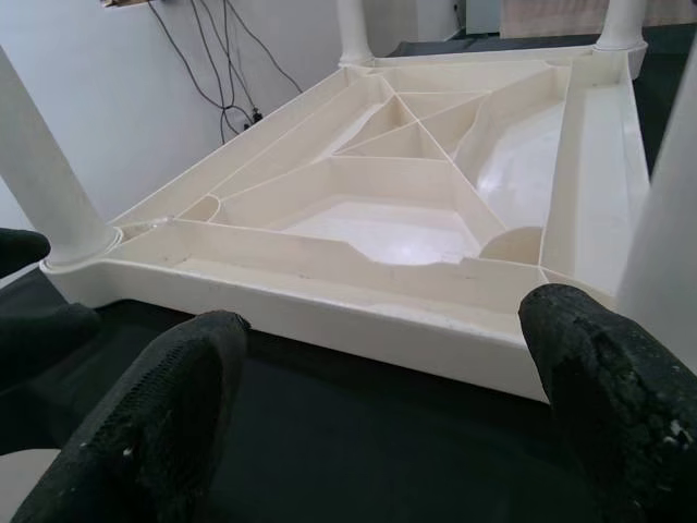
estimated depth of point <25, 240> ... 23.5 centimeters.
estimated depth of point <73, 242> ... 29.9 centimeters.
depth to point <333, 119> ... 47.6 centimeters.
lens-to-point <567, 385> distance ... 7.9 centimeters.
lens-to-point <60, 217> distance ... 29.8 centimeters.
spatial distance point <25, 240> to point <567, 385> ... 26.5 centimeters.
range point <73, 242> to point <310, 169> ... 17.1 centimeters.
